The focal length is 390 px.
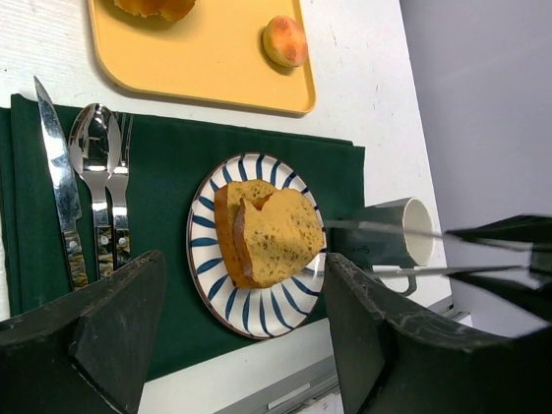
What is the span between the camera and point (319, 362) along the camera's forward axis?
0.490m

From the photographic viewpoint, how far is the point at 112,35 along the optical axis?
1.166ft

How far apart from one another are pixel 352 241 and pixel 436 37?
0.597 metres

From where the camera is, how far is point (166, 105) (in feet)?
1.279

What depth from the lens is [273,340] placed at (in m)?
0.440

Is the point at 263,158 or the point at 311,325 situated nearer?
the point at 263,158

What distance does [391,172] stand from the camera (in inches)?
27.53

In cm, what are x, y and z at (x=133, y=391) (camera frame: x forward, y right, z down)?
(10.8, -4.1, 5.4)

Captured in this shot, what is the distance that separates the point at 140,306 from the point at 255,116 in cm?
39.0

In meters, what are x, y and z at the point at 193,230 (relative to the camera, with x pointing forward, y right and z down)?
(0.365, -0.079, 0.023)

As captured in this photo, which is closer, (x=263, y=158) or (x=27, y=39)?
(x=27, y=39)

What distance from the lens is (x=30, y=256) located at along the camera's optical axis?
0.269 metres

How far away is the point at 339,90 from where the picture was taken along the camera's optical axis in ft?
2.044

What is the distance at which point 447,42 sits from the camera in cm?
84.1

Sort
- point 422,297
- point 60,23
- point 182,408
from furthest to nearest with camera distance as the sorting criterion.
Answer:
point 422,297
point 182,408
point 60,23

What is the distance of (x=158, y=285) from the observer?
13.5 cm

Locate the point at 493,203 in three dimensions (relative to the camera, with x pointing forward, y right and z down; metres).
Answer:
(0.791, 0.435, -0.007)

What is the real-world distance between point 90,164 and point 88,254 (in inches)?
2.80

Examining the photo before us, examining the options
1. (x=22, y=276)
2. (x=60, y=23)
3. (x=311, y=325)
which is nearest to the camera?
(x=22, y=276)

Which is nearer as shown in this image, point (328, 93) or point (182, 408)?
point (182, 408)

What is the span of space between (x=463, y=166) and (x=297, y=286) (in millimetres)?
551

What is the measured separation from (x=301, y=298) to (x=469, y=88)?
62.2 centimetres

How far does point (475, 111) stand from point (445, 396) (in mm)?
872
